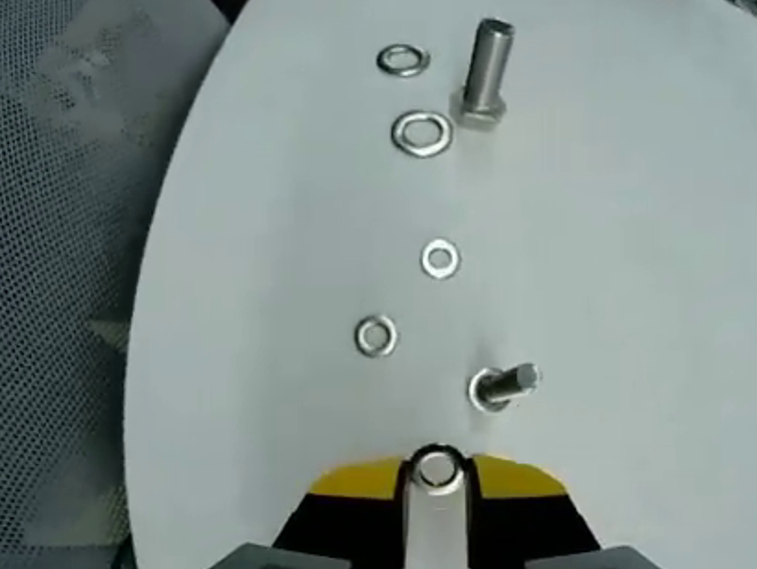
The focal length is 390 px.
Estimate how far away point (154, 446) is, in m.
0.154
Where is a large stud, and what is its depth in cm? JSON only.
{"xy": [486, 69], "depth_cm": 18.3}
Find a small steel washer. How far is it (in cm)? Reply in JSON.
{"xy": [438, 468], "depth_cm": 12.6}
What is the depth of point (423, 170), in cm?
21.0
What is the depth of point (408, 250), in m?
0.194
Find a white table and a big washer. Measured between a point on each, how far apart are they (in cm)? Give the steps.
White table: at (696, 268), depth ~ 20.0 cm
Big washer: at (421, 135), depth ~ 21.7 cm
Gap in the image plane ~ 18.7 cm
Depth gap = 21.7 - 20.0 = 1.7 cm
Straight-line distance = sqrt(gap in the image plane**2 + depth gap**2) = sqrt(18.7**2 + 1.7**2) = 18.8 cm
